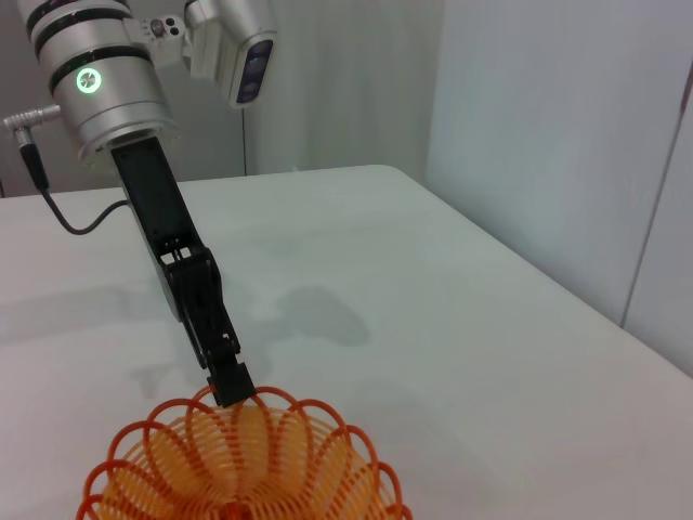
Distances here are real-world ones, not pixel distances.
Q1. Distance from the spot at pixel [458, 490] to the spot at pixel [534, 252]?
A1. 355 millimeters

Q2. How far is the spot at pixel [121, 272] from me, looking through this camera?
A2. 581 millimeters

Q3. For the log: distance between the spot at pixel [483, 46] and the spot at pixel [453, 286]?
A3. 288 millimeters

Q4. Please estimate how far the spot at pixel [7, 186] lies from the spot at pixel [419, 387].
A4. 1549 millimeters

